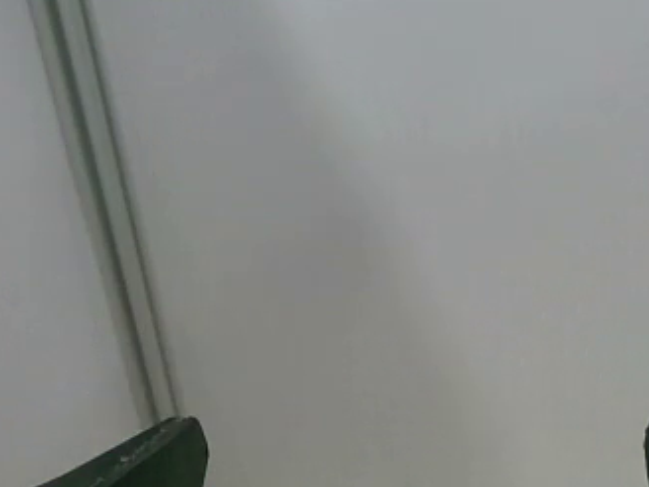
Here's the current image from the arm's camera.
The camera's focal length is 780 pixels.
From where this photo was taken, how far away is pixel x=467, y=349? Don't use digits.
sixty-three centimetres
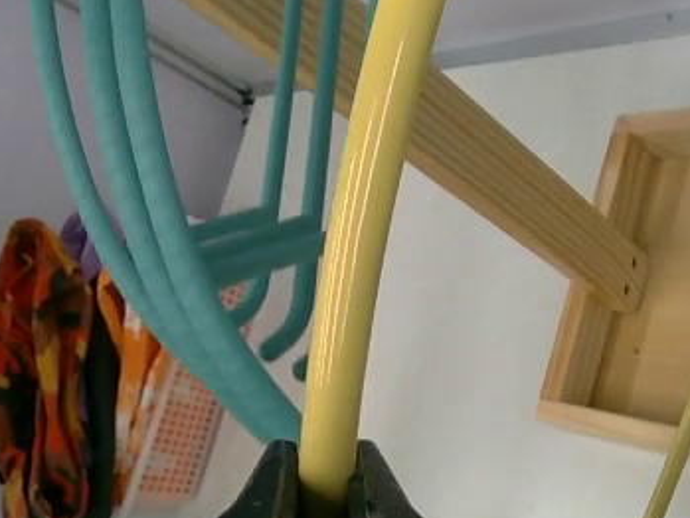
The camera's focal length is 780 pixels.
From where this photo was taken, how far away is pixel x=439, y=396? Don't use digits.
sixty-seven centimetres
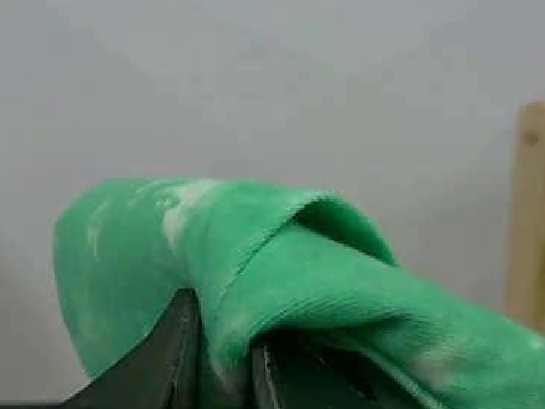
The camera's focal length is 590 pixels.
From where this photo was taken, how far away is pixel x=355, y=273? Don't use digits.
eleven centimetres
